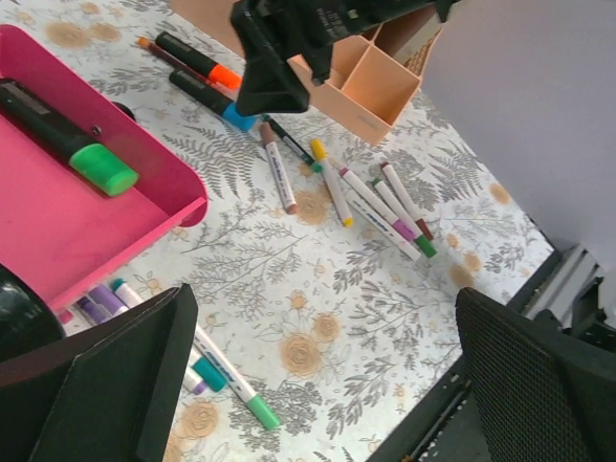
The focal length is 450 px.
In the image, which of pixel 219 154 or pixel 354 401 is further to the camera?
pixel 219 154

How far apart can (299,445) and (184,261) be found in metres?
0.189

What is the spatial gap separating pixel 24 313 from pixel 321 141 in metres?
0.450

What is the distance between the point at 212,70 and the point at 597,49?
1.813ft

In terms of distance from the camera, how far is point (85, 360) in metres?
0.086

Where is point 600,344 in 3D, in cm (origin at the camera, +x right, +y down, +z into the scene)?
(29.1, 11.2, 43.0)

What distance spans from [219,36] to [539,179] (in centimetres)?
56.8

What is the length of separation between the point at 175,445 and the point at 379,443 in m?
0.182

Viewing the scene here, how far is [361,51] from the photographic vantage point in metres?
0.592

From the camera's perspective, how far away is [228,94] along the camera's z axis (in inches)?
21.44

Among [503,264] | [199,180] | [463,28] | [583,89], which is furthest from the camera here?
[463,28]

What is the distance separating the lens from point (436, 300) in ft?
1.738

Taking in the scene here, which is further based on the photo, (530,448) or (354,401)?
(354,401)

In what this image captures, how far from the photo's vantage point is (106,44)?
1.661 ft

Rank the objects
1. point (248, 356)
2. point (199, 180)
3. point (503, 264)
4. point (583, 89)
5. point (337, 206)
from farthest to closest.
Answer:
1. point (583, 89)
2. point (503, 264)
3. point (337, 206)
4. point (248, 356)
5. point (199, 180)

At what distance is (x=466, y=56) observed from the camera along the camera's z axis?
76.7cm

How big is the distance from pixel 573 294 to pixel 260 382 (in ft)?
1.715

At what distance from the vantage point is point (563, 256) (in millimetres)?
745

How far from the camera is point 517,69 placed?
0.721 m

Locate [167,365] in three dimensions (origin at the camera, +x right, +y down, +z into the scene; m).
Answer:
(-0.038, 0.037, 0.124)

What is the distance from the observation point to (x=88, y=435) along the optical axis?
0.280 ft

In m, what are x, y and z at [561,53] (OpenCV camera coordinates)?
(0.388, -0.272, 0.671)

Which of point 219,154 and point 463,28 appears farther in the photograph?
point 463,28
